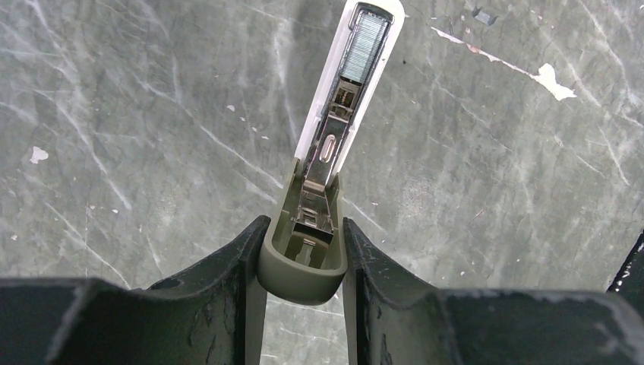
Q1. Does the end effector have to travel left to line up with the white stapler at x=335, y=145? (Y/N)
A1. N.

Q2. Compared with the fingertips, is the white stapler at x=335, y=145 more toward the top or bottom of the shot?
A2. The white stapler at x=335, y=145 is closer to the top edge than the fingertips.

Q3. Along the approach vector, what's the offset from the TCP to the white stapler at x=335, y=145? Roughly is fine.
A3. Still 0.04 m.

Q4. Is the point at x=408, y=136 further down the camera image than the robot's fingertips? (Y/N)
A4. N.

